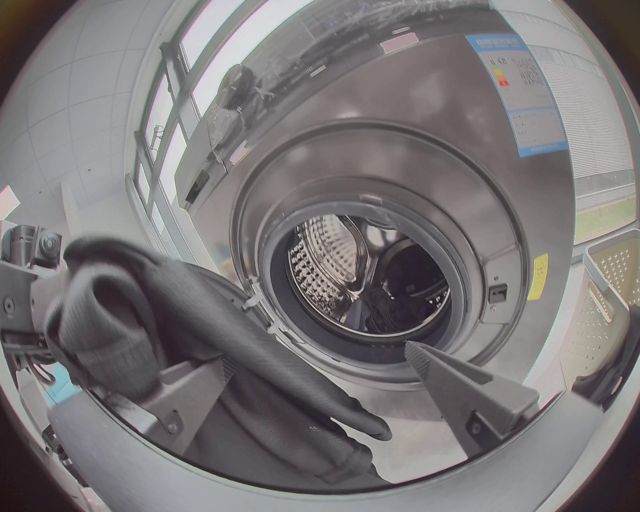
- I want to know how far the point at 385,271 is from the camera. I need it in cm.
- It's 50.0 cm away.
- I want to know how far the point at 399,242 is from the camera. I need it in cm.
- 44.2 cm, roughly.
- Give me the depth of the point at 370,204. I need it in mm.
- Depth: 163 mm.
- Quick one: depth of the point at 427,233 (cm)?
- Roughly 15.0 cm.
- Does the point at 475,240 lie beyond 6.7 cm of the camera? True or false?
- True.
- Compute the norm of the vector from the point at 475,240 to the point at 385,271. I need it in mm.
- The distance is about 376 mm.
